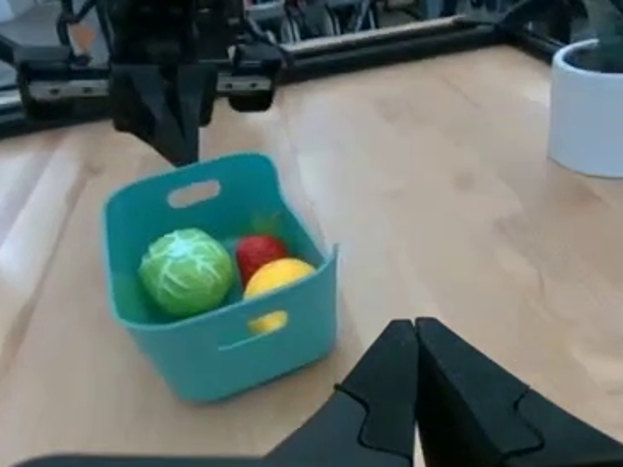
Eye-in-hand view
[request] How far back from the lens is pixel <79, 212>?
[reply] approx. 46.4 cm
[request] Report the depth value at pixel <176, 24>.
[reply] approx. 40.0 cm
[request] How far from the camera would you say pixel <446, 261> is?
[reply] approx. 33.2 cm
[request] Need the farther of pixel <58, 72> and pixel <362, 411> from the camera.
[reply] pixel <58, 72>
